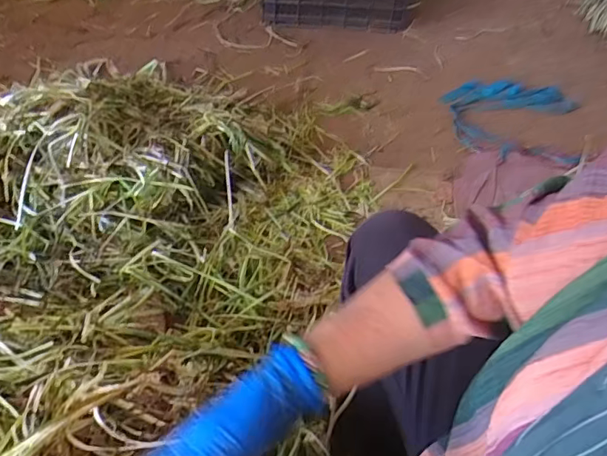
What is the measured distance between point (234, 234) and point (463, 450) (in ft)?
2.371

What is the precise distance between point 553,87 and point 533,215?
1321 mm

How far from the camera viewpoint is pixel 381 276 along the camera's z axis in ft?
1.349

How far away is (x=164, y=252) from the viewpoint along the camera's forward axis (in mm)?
979

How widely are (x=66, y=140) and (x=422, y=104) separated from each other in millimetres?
920

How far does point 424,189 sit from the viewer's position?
1188 mm

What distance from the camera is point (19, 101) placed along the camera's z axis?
101.9cm

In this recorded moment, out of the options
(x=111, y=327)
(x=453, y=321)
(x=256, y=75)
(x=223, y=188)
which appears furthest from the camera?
(x=256, y=75)

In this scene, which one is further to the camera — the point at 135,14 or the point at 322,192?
the point at 135,14

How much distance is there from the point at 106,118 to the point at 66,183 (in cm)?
15.2

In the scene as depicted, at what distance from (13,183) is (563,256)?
3.321ft

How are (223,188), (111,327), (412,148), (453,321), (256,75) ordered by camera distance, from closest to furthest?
(453,321), (111,327), (223,188), (412,148), (256,75)

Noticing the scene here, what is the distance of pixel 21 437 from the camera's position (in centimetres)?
45.3

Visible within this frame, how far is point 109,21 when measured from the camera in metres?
1.620

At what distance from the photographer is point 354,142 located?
4.255 feet

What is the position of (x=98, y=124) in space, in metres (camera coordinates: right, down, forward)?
(-0.395, -0.199, 0.983)

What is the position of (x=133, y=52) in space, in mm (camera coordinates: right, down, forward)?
(-524, -539, 1569)

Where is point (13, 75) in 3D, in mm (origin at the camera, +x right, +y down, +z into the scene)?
(-793, -416, 1393)

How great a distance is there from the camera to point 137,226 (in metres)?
1.002

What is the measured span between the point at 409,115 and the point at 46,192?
35.79 inches

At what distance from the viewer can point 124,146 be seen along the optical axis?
1.050 metres

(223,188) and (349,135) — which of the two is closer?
(223,188)

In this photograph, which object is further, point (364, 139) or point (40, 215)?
point (364, 139)
